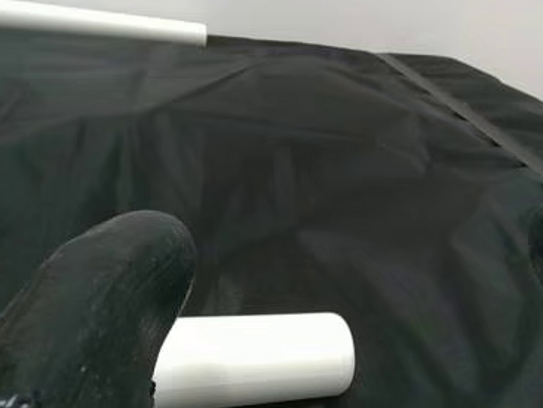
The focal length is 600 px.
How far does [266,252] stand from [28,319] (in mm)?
187

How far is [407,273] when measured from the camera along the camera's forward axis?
251mm

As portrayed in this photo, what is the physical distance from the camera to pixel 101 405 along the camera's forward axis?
6.9 cm

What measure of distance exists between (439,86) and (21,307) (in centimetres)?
55.4

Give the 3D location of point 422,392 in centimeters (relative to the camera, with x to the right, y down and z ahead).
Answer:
(4.7, 5.8, 18.8)

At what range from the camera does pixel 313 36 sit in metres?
0.669

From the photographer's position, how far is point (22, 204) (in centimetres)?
25.7

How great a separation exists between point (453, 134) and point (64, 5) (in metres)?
0.420

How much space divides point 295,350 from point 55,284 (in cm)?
12.3

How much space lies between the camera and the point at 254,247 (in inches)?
10.00

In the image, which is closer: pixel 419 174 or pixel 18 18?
pixel 419 174

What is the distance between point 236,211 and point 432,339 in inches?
4.26

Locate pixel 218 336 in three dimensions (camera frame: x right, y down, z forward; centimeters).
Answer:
(-1.5, 3.8, 18.0)

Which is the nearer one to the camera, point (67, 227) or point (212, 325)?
point (212, 325)

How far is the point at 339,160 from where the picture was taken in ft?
1.148

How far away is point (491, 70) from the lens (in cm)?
71.6

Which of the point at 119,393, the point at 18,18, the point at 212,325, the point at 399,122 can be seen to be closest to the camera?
the point at 119,393

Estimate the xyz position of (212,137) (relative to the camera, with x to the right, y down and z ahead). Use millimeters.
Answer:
(-34, -40, 353)

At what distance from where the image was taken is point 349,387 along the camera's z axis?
0.625ft

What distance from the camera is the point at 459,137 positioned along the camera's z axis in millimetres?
430

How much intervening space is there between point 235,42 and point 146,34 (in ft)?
0.305

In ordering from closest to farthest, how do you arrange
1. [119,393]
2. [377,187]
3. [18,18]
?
[119,393] < [377,187] < [18,18]

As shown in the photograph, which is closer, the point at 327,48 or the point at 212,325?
the point at 212,325
